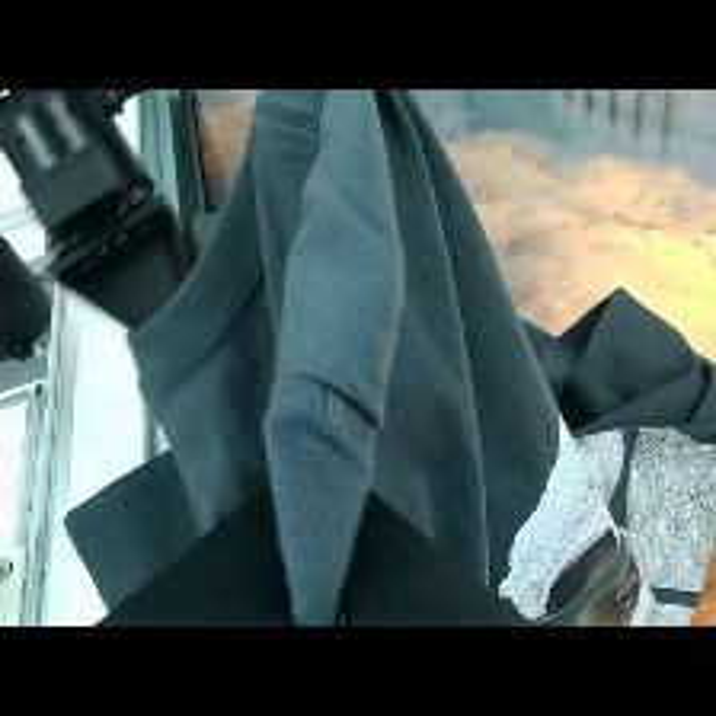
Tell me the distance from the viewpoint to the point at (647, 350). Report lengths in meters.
About 0.456 meters

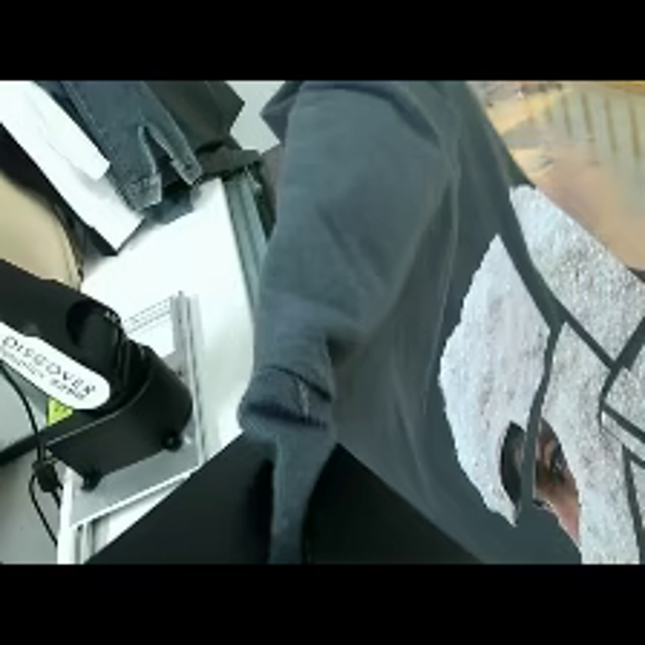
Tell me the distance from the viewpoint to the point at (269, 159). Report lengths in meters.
About 1.058 meters

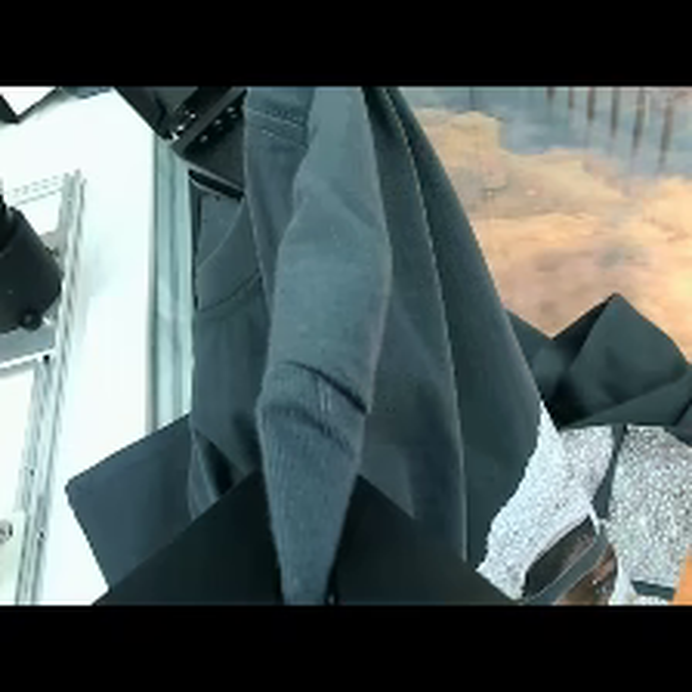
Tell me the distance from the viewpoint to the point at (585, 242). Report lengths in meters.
About 0.576 meters

